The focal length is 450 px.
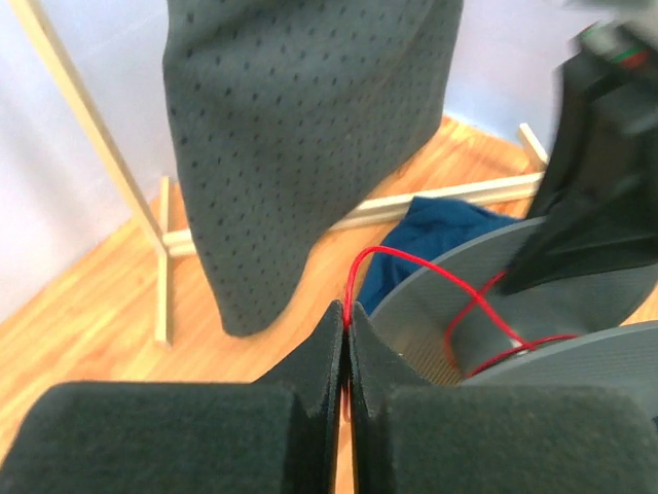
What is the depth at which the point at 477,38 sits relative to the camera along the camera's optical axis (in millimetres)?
716

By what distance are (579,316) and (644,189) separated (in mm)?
109

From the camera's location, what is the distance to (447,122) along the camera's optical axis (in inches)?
30.79

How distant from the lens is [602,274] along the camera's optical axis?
0.244 meters

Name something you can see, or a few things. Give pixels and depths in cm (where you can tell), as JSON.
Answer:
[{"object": "red cable", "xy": [398, 254]}, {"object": "grey spool", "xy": [613, 346], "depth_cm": 17.4}]

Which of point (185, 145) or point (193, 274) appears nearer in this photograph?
point (185, 145)

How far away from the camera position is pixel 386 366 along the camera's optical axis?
89 millimetres

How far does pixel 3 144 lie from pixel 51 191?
8.3cm

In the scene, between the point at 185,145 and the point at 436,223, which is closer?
the point at 185,145

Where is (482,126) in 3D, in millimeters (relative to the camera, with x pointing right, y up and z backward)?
(272, 213, -772)

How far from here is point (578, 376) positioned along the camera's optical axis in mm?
186

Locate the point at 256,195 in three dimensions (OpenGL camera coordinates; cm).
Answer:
(-6.6, 4.7, -41.2)

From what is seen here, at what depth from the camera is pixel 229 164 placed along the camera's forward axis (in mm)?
353

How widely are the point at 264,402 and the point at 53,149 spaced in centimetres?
60.2

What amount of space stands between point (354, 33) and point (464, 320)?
0.261 meters

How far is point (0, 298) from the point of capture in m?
0.564

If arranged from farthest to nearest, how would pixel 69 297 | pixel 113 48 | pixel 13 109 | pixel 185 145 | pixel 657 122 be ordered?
pixel 69 297, pixel 113 48, pixel 13 109, pixel 185 145, pixel 657 122

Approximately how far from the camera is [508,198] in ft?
2.186
